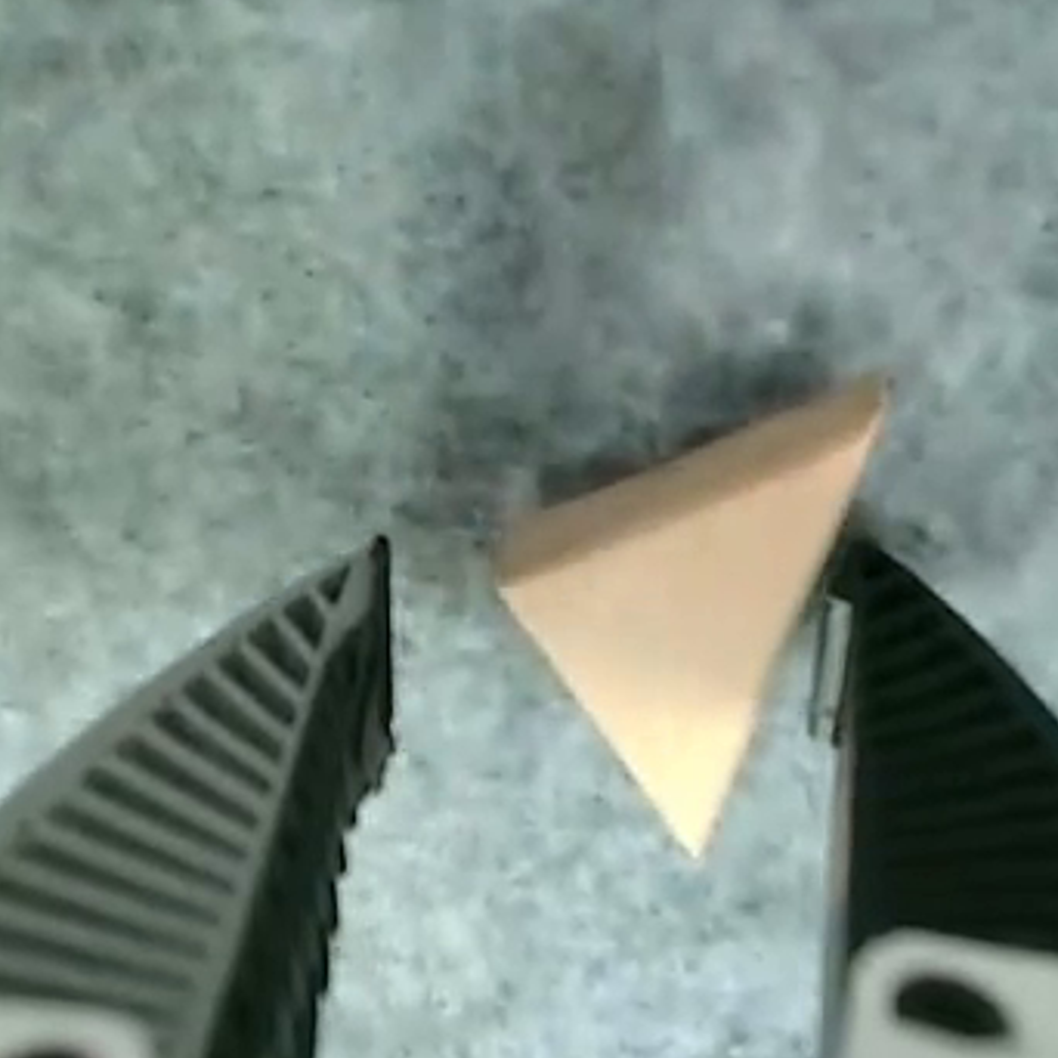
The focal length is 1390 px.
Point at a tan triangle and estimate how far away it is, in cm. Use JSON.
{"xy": [691, 601], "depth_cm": 11.5}
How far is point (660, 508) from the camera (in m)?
0.113
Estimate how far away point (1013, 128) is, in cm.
10.3
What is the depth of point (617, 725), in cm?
11.9
